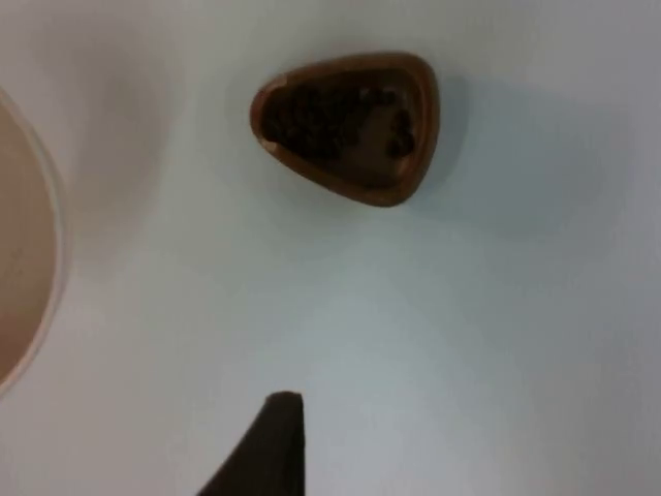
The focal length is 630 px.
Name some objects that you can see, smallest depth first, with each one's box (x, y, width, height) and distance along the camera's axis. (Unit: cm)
brown triangular bowl: [250, 53, 190, 154]; 32.0 cm
beige round bowl: [0, 90, 66, 307]; 34.7 cm

